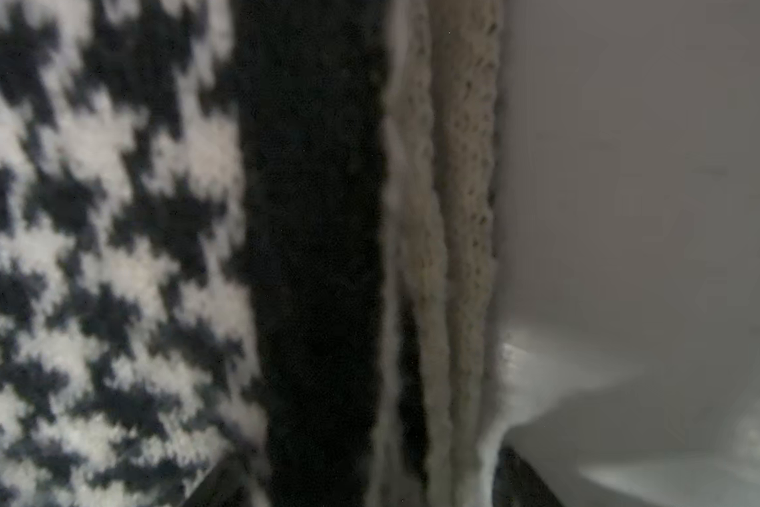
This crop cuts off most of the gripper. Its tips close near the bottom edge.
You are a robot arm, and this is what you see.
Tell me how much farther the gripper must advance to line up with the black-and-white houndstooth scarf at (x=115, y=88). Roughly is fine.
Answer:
0.01 m
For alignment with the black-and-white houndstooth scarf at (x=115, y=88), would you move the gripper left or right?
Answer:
Left
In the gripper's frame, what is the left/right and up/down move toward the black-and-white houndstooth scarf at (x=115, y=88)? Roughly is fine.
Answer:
Left 0.04 m; up 0.07 m
